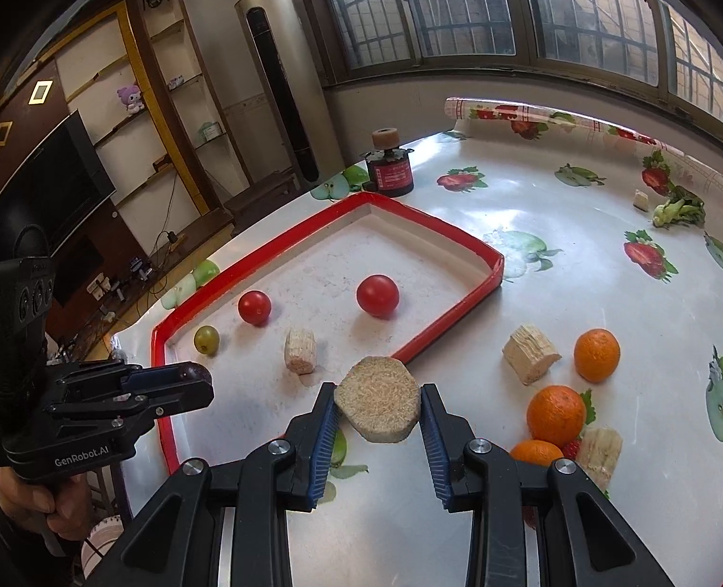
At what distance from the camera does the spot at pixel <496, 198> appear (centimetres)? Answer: Around 32.5cm
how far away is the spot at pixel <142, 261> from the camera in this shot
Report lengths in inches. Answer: Around 57.6in
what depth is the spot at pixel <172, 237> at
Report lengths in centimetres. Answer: Around 160.3cm
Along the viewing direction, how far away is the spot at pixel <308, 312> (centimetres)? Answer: Around 25.9cm
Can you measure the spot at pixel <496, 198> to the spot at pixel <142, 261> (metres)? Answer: Around 1.923m
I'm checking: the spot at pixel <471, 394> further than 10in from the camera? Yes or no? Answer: No
